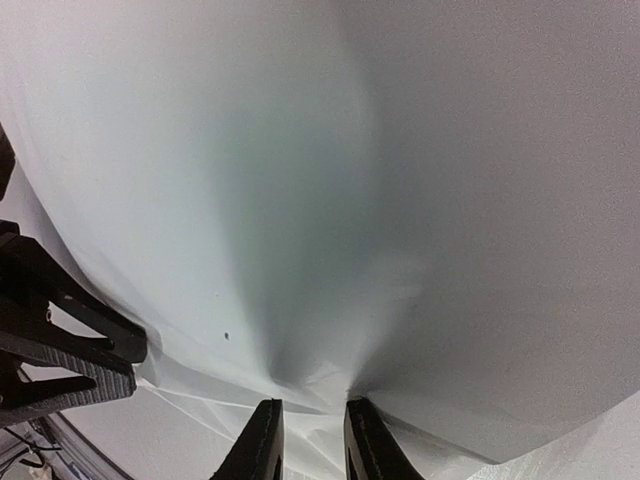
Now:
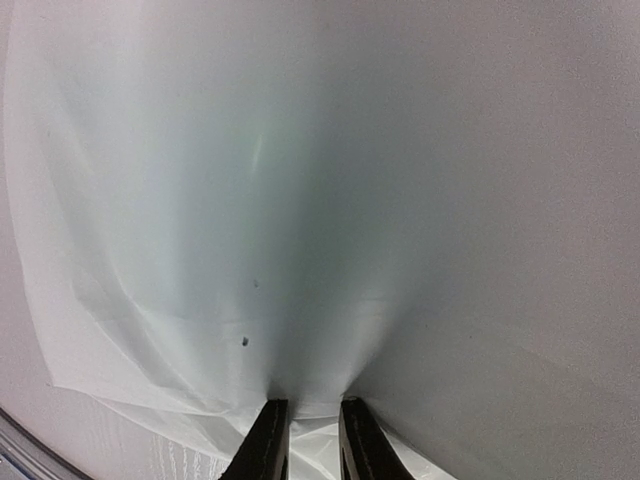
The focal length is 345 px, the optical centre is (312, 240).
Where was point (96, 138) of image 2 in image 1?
[236, 322]
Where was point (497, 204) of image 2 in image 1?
[583, 356]
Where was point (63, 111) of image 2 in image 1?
[197, 295]
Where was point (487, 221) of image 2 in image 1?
[574, 370]
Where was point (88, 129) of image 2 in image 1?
[226, 314]
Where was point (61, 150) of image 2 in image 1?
[203, 325]
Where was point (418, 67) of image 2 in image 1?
[511, 261]
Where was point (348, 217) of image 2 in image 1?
[462, 382]
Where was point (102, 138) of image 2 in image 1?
[241, 323]
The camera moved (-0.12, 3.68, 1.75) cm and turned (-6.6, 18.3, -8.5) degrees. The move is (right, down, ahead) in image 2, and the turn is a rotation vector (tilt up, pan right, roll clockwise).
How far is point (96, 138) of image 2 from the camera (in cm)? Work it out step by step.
Same point in image 1: (236, 322)
Lens distortion: too large to triangulate
Estimated depth ≈ 8.1 cm
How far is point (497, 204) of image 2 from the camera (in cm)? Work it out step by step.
Same point in image 1: (583, 356)
Lens distortion: too large to triangulate
Estimated depth ≈ 6.9 cm
